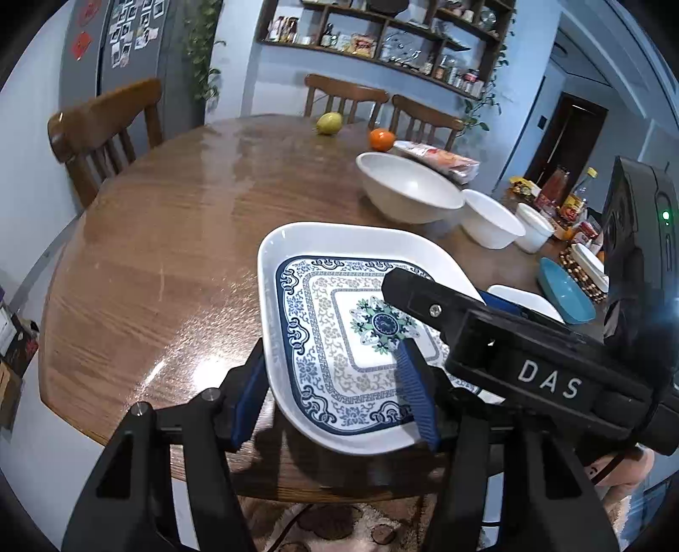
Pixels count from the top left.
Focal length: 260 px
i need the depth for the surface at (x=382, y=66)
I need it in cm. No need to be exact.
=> 110 centimeters
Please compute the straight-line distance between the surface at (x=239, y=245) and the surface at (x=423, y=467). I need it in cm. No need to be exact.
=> 23 centimeters
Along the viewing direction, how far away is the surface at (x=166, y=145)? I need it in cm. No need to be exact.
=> 37 centimeters
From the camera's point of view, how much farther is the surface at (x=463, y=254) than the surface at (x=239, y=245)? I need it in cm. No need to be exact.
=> 9 centimeters
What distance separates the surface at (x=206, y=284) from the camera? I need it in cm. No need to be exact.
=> 19 centimeters
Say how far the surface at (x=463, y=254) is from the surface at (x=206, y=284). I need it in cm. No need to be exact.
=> 30 centimeters
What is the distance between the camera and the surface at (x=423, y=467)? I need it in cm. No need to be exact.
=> 12 centimeters
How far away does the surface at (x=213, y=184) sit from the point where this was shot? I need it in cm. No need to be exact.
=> 29 centimeters
